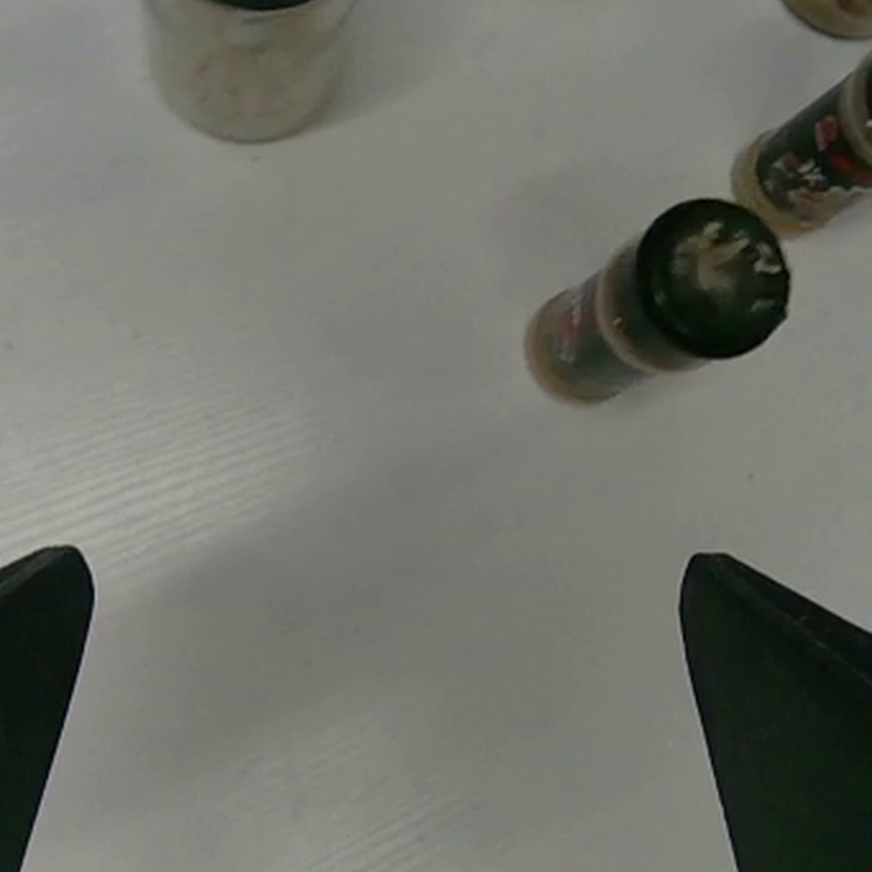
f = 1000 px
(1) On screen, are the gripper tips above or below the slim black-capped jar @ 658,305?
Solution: Below.
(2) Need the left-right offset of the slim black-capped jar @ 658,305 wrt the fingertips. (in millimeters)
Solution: Right by 62 mm.
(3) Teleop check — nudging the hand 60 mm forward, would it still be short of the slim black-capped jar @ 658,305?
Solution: Yes.
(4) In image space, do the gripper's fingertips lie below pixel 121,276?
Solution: Yes.
